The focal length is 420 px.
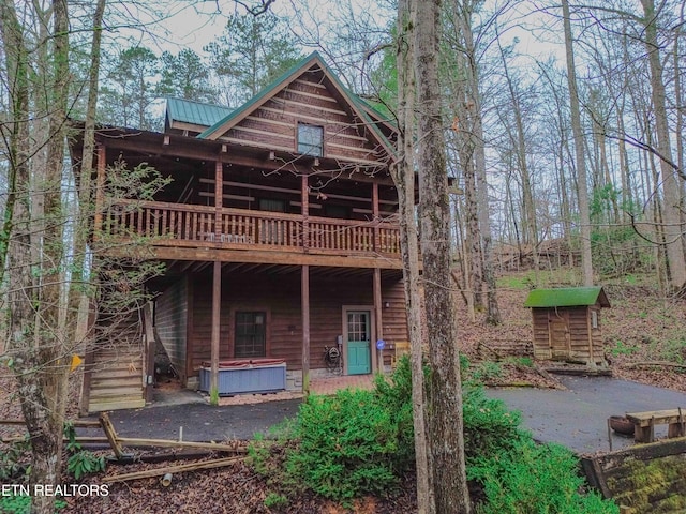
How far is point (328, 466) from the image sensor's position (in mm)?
5203

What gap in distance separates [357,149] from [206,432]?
31.6ft

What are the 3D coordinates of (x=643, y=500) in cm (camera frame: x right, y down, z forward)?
(399, 324, 564)

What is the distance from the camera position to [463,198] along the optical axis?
23.3m

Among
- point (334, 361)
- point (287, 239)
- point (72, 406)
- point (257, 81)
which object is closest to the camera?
point (72, 406)

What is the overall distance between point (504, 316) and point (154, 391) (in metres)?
14.3

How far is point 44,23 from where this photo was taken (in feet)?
13.4

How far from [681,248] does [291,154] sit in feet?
49.3

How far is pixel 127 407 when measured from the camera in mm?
8727

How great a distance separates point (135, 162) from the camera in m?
11.1

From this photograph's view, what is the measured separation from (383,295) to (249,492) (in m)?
9.51

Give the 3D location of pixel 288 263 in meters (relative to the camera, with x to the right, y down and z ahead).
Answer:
(-1.32, 0.17, 10.39)

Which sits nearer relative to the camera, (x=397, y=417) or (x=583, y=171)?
(x=397, y=417)

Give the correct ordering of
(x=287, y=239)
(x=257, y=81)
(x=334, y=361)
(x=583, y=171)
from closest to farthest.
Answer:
(x=287, y=239), (x=334, y=361), (x=583, y=171), (x=257, y=81)

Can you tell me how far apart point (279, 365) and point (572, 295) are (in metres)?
9.12

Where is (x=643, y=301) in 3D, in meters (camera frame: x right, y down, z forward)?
(12.71, 1.88, 17.97)

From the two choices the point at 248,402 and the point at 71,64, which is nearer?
the point at 71,64

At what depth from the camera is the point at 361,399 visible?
19.7 ft

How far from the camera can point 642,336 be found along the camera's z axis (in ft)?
47.6

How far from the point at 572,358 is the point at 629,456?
7.54 m

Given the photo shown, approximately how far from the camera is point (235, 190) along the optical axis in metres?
12.4

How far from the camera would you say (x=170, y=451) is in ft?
19.0

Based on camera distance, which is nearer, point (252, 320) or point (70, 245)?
point (70, 245)
